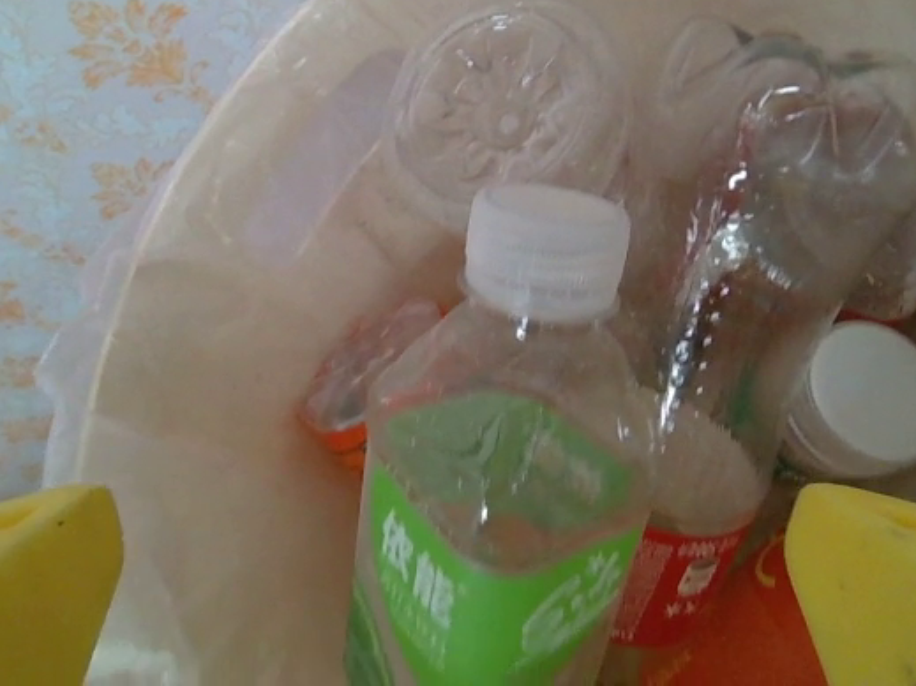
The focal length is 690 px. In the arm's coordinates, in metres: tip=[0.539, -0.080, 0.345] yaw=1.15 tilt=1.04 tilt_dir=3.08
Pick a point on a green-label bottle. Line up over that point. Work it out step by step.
Green-label bottle: at (498, 528)
Spot straight below the gripper: (616, 552)
Gap right in the image ≈ -0.016 m
Gap up in the image ≈ 0.004 m
Image right, in the arm's axes = (cos(yaw), sin(yaw)) = (cos(1.15), sin(1.15)) = (0.408, 0.913)
Image up, in the arm's axes = (-sin(yaw), cos(yaw)) = (-0.913, 0.408)
Move = gap right · image right + gap up · image up = -0.016 · (0.408, 0.913) + 0.004 · (-0.913, 0.408) = (-0.010, -0.013) m
Target = tip + move = (0.539, -0.080) + (-0.010, -0.013) = (0.529, -0.093) m
Length of the move = √((-0.010)² + (-0.013)²) = 0.016 m
Lined up already (within 0.02 m)? 0.016 < 0.02, so yes
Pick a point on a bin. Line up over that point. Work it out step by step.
Bin: at (214, 369)
Spot straight below the gripper: (616, 552)
Gap right in the image ≈ -0.120 m
Gap up in the image ≈ 0.057 m
Image right, in the arm's axes = (cos(yaw), sin(yaw)) = (cos(1.15), sin(1.15)) = (0.408, 0.913)
Image up, in the arm's axes = (-sin(yaw), cos(yaw)) = (-0.913, 0.408)
Move = gap right · image right + gap up · image up = -0.120 · (0.408, 0.913) + 0.057 · (-0.913, 0.408) = (-0.101, -0.086) m
Target = tip + move = (0.539, -0.080) + (-0.101, -0.086) = (0.438, -0.166) m
Length of the move = √((-0.101)² + (-0.086)²) = 0.133 m
Lined up already (within 0.02 m)? 0.133 ≥ 0.02, so no
